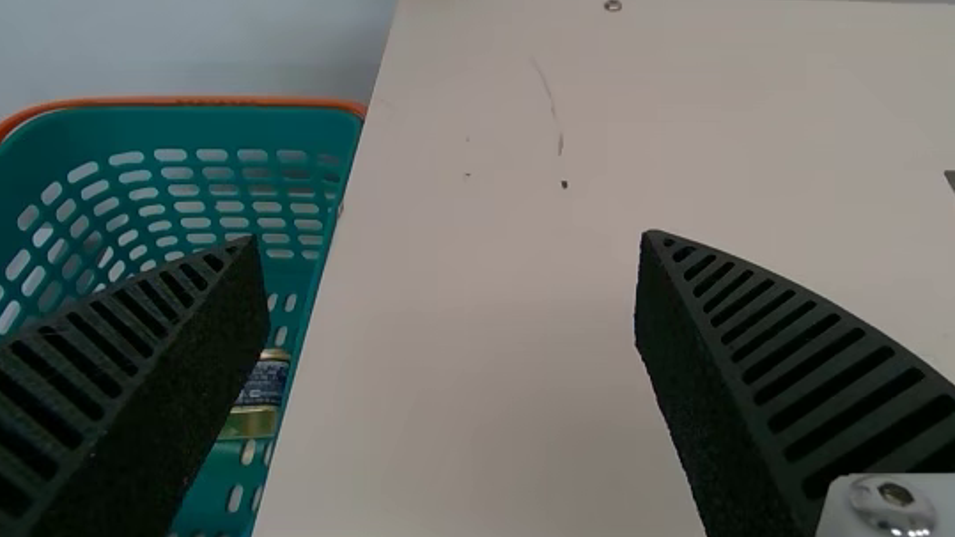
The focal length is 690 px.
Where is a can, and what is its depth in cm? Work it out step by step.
Location: (256, 410)
Opposite edges: (245, 436), (286, 352)
Apparent size = sqrt((286 - 245)**2 + (436 - 352)**2) = 93 px
True size ~ 7.1 cm
Depth = focal length * true size / apparent size = 690 * 7.1 / 93 = 52.7 cm
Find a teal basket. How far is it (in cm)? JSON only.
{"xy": [94, 194], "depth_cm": 55.9}
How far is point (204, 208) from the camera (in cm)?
60.8
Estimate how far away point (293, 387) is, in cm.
32.0
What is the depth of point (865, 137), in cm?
43.6
